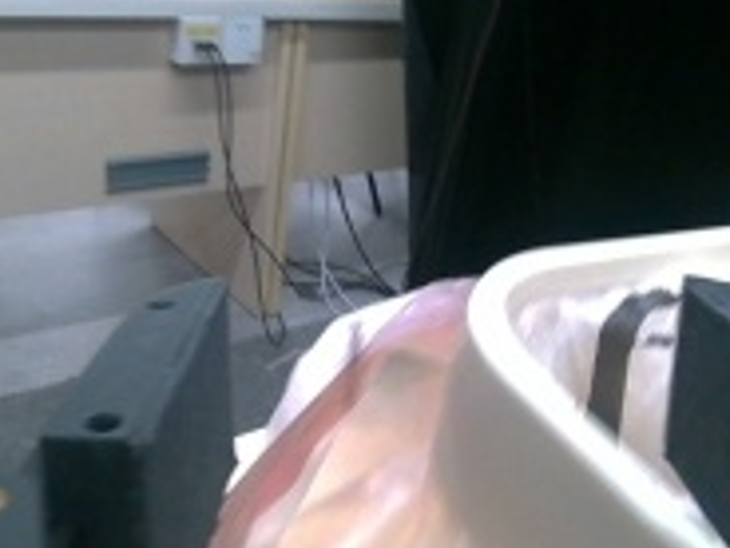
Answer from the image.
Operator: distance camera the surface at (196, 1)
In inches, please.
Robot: 59.7in
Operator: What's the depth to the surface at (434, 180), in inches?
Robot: 65.0in
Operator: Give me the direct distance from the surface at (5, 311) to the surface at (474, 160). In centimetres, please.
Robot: 101.9cm
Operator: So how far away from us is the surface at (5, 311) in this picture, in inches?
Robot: 71.2in
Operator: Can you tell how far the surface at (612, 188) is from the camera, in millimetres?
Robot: 1554mm
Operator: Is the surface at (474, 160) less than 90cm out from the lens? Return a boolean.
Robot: False
